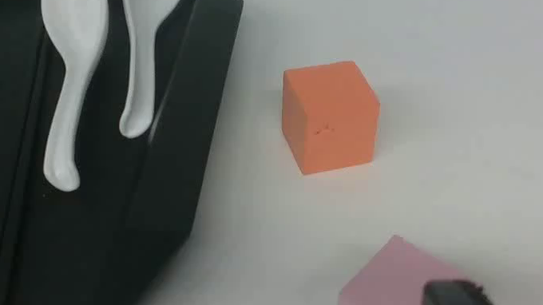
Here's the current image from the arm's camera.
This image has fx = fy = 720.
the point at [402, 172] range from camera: 13 inches
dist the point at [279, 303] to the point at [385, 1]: 8 inches
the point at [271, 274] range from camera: 11 inches
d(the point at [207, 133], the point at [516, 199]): 5 inches
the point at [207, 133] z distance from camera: 12 inches
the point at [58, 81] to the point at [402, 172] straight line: 7 inches
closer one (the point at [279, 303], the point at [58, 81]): The point at [279, 303]
